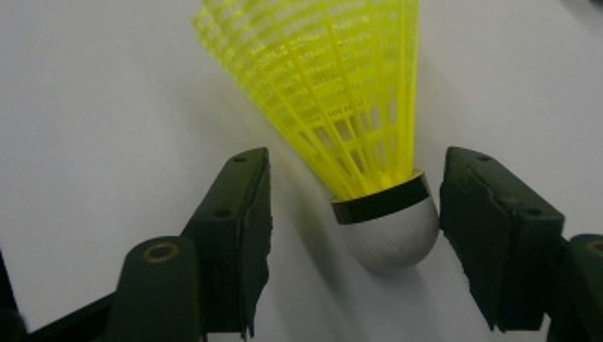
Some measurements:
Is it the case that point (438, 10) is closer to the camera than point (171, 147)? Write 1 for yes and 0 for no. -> 0
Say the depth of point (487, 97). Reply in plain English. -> 14.0cm or so.
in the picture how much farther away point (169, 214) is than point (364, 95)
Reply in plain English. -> 3.9cm.
